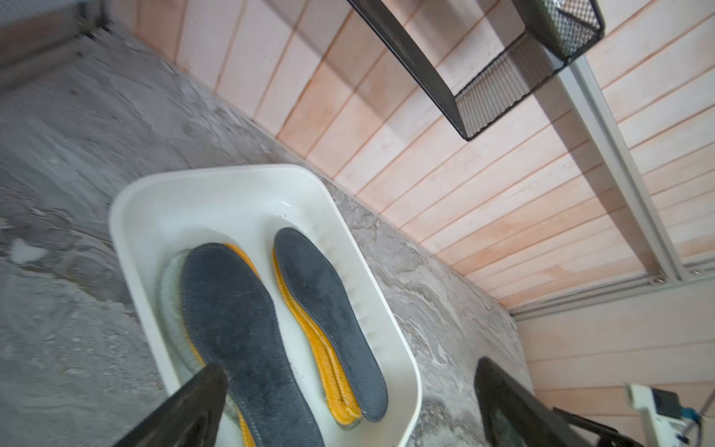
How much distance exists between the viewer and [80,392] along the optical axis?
0.636 feet

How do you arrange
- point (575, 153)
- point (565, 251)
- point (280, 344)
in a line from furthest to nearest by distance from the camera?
point (565, 251) > point (575, 153) > point (280, 344)

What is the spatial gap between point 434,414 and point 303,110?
0.522 meters

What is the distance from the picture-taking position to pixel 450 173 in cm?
50.5

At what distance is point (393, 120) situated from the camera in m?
0.426

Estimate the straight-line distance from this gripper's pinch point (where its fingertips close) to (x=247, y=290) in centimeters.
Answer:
20.3

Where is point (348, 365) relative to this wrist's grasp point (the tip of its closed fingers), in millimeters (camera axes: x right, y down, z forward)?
(-3, 107, 211)

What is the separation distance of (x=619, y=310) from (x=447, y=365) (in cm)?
55.0

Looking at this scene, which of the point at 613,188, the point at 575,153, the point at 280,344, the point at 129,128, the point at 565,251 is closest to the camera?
the point at 280,344

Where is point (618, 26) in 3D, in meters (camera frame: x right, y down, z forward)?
(0.346, -0.245, 0.324)

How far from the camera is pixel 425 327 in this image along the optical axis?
0.492 meters

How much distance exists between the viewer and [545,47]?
264 millimetres

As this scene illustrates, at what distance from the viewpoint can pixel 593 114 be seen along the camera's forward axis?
359mm

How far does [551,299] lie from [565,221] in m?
0.324

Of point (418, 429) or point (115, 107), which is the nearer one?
point (115, 107)

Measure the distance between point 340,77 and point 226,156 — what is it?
20.4cm

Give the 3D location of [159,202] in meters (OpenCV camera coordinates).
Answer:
(-0.187, -0.024, 0.245)

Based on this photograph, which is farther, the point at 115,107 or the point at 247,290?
the point at 115,107

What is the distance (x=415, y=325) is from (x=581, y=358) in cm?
56.2

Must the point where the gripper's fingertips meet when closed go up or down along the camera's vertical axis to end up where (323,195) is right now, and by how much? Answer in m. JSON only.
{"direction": "up", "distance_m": 0.096}

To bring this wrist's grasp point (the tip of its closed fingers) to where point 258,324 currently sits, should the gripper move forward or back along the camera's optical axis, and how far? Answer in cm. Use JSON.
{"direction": "forward", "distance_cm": 16.1}

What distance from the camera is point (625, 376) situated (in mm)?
605

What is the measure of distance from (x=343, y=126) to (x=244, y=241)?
0.807 ft

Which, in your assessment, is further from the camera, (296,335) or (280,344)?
(296,335)

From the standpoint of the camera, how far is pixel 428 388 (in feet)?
1.411

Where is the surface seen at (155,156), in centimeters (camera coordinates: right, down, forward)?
(-23.6, -8.2, 30.3)

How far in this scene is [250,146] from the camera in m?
0.403
